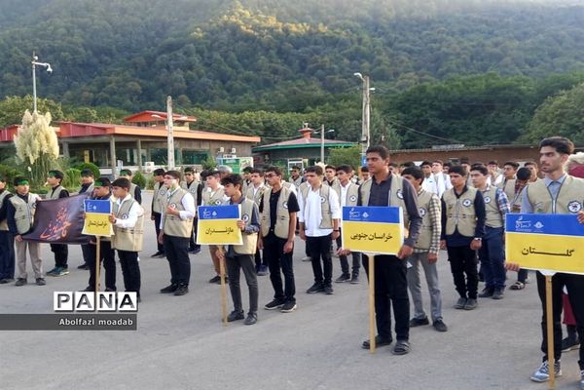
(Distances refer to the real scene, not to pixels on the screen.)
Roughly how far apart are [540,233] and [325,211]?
15.3 ft

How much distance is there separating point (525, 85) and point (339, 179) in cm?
6231

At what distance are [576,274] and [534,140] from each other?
52708mm

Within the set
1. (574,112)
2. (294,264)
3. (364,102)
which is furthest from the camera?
(574,112)

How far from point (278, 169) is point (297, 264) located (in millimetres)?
3651

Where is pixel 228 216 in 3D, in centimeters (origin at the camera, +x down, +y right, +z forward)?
(27, -79, 701)

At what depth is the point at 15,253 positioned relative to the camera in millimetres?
10344

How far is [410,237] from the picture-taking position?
222 inches

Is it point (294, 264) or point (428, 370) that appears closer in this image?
point (428, 370)

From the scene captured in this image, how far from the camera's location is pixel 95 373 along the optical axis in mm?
5379

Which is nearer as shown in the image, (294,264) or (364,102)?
(294,264)

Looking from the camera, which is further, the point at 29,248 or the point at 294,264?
the point at 294,264

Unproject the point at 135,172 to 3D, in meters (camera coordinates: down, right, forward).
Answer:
(-1.44, -9.83, 35.53)

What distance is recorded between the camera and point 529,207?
5.01 m

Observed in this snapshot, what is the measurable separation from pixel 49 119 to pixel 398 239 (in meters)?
27.6

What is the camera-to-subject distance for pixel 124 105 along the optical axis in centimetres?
7525

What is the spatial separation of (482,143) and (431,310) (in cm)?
6256

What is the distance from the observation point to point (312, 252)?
8906 mm

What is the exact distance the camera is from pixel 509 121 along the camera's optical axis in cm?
6431

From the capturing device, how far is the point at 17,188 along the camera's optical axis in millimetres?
9812

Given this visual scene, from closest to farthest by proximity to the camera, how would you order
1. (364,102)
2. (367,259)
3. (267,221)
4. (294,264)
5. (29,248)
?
(367,259) < (267,221) < (29,248) < (294,264) < (364,102)

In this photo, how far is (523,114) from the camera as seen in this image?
2525 inches

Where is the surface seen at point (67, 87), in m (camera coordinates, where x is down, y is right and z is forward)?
(-15.14, -31.59, 79.50)
